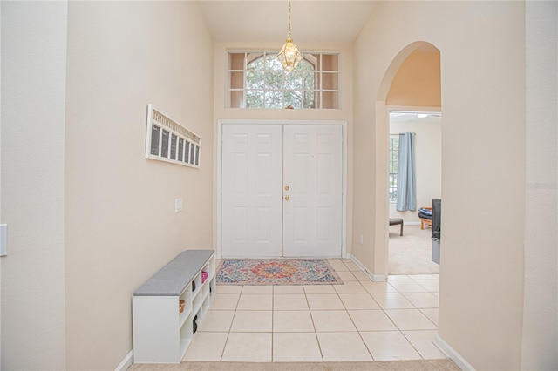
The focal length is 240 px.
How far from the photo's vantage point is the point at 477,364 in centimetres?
143

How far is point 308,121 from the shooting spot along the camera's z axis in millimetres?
3754

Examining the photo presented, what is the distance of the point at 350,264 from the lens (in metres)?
3.52

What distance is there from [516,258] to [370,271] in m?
1.96

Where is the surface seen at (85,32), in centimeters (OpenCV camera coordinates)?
(-92, -72, 116)

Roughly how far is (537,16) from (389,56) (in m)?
1.56

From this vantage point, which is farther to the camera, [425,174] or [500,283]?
[425,174]

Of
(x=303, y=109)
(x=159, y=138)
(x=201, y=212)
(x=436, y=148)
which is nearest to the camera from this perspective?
(x=159, y=138)

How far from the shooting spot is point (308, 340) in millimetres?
1817

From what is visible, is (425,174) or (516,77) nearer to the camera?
(516,77)

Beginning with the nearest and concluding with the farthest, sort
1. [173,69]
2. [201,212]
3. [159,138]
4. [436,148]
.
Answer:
[159,138], [173,69], [201,212], [436,148]

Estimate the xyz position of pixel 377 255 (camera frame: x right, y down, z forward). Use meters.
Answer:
(1.18, 0.84, 2.92)

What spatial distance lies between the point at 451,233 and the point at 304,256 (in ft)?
7.90

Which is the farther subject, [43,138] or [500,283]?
[500,283]

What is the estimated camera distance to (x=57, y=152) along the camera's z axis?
104cm

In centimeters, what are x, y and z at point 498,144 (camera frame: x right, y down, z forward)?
(115, -22, 129)

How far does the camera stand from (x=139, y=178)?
162cm

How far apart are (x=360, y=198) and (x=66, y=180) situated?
10.3 feet

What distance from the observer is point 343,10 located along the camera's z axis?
296 centimetres

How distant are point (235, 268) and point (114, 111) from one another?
2508 millimetres

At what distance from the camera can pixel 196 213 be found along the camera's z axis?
291 centimetres

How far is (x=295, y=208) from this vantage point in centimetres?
379

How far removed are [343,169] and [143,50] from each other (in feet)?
9.63
